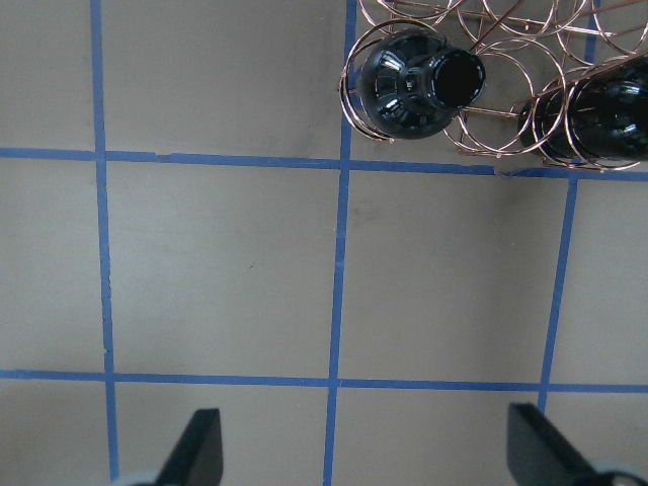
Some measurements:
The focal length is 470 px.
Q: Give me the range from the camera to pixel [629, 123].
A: 316 millimetres
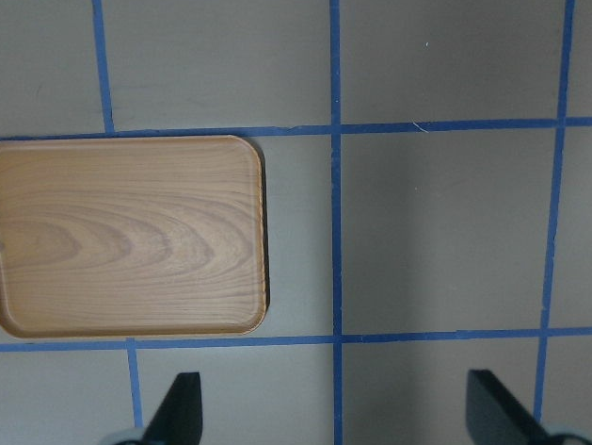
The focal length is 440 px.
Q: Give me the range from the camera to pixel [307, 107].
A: 466 millimetres
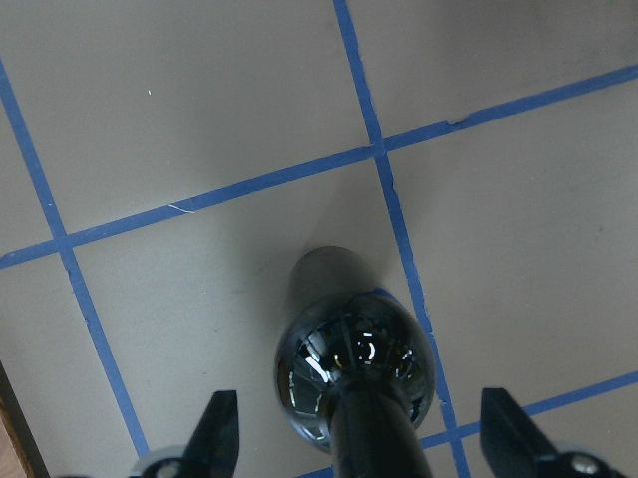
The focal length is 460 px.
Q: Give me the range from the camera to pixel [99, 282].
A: 344 millimetres
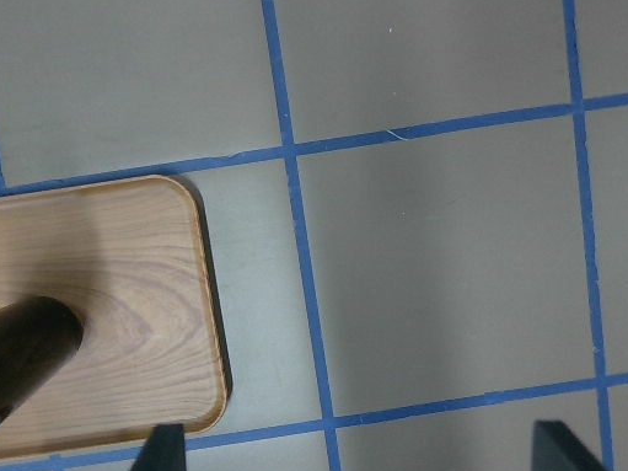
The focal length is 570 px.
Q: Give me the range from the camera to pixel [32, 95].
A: 465 millimetres
